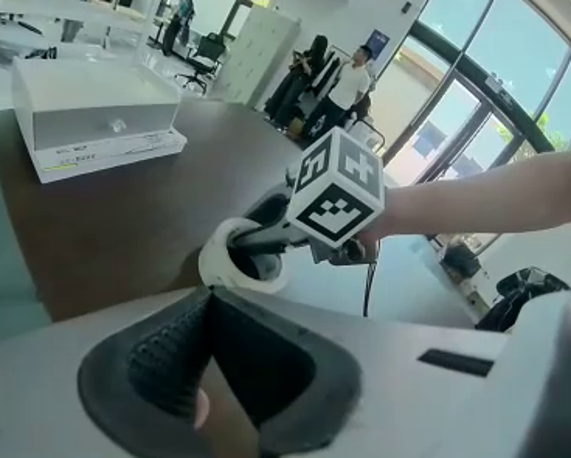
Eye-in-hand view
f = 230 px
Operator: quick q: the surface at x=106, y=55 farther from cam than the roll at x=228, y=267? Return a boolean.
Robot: true
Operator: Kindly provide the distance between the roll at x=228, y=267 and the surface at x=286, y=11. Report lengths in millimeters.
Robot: about 4824 mm
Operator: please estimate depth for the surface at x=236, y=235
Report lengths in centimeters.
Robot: about 31.6 cm
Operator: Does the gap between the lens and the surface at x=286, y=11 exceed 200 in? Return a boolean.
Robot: false
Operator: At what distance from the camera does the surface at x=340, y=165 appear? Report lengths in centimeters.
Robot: about 20.3 cm
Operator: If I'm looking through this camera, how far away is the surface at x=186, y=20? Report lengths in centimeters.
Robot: about 304.5 cm
